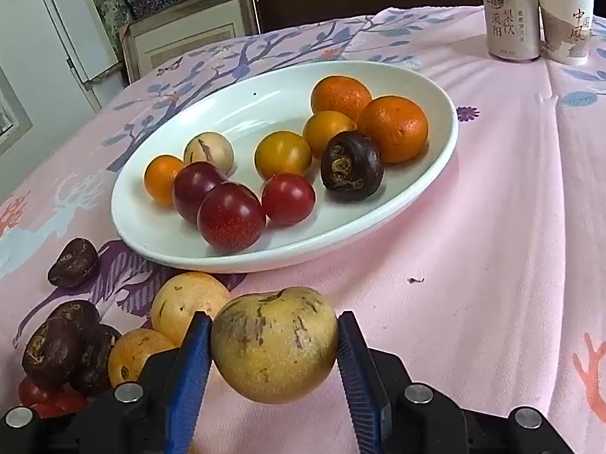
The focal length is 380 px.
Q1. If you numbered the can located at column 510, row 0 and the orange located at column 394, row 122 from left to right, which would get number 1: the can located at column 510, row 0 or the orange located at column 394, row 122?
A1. the orange

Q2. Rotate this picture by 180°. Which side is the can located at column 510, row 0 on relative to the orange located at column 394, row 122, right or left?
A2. left

